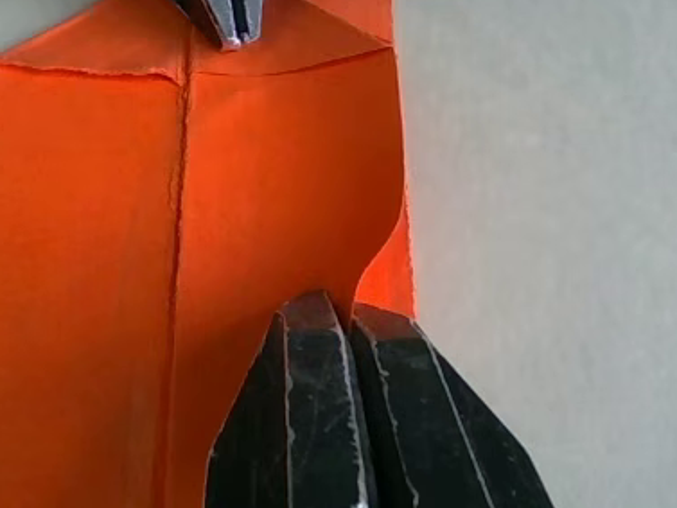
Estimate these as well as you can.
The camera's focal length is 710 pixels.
Point (128,214) is at a depth of 4 inches.
The 3D distance between point (128,214) and point (401,130) comes to 2 inches.
The camera sees point (525,52) at a depth of 5 inches.
Point (313,166) and point (525,70) sit about 2 inches from each other.
Point (525,70) is at a depth of 5 inches.
